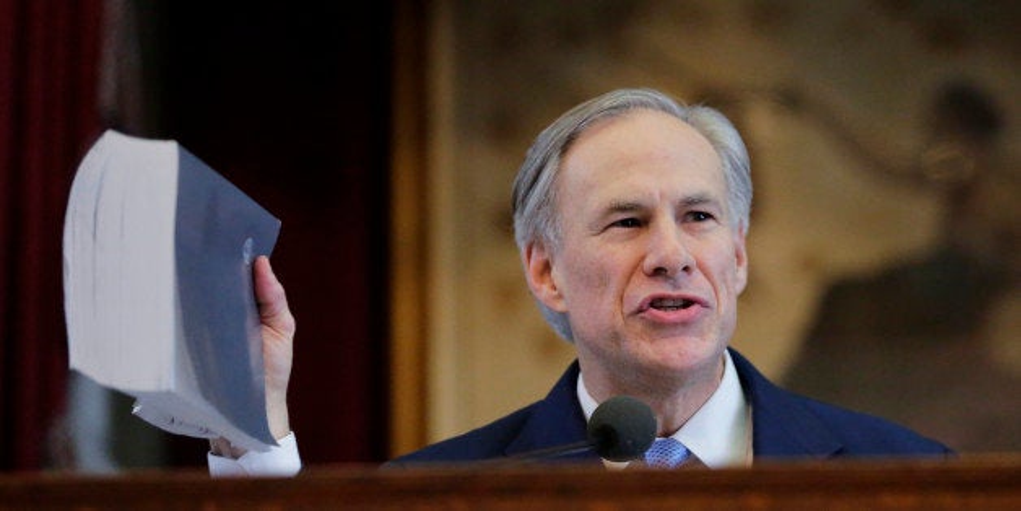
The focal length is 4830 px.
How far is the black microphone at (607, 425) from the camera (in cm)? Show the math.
Opposite edges: (511, 456), (643, 456)
Actual size across the line of sight ≈ 9.3 cm
Size in pixels = 643 - 511 = 132 px
Distance from the camera = focal length * actual size / size in pixels = 4830 * 9.3 / 132 = 340.3 cm
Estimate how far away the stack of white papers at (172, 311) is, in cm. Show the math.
Opposite edges: (172, 141), (172, 432)
Actual size across the line of sight ≈ 20.0 cm
Size in pixels = 432 - 141 = 291 px
Distance from the camera = focal length * actual size / size in pixels = 4830 * 20.0 / 291 = 332.0 cm
